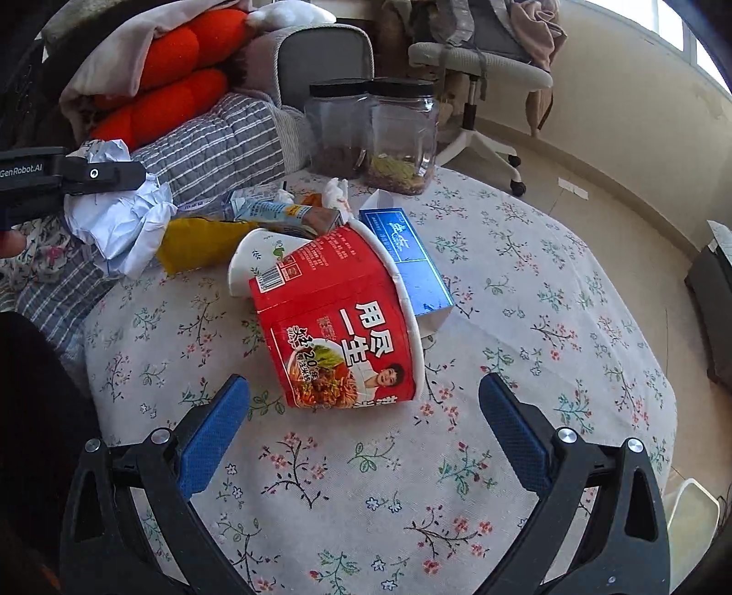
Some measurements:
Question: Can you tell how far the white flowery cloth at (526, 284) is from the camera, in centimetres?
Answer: 26.6 centimetres

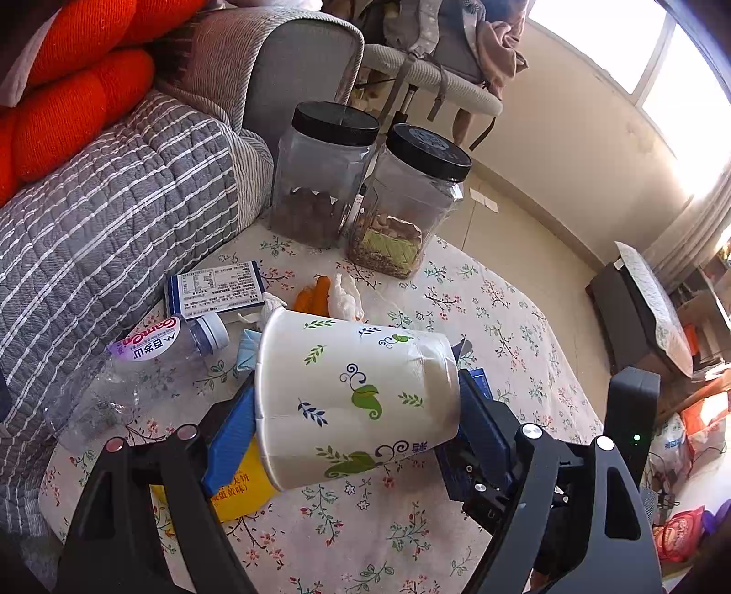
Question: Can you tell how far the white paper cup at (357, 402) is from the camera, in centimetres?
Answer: 9.9 centimetres

